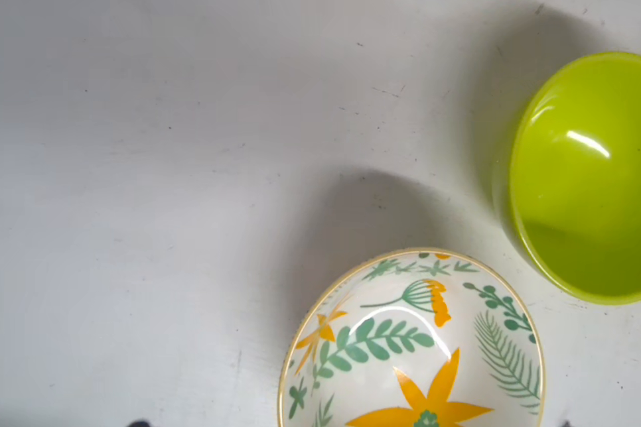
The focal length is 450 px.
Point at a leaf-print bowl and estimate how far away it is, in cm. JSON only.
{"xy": [411, 376], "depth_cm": 23.8}
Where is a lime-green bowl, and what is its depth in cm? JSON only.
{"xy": [610, 172], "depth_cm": 24.9}
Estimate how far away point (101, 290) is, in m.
0.217
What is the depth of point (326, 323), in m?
0.214
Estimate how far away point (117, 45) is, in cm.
21.7
